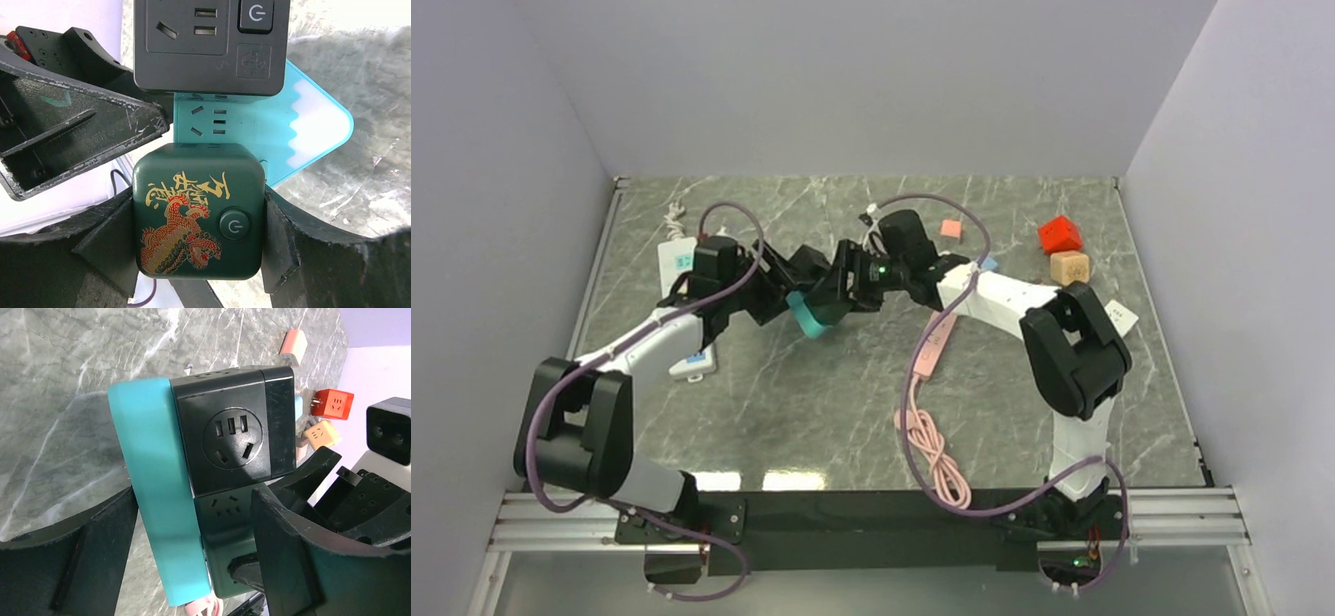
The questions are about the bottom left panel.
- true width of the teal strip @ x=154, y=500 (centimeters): 3
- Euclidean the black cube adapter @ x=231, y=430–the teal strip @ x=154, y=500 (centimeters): 5
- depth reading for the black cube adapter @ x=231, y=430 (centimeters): 12
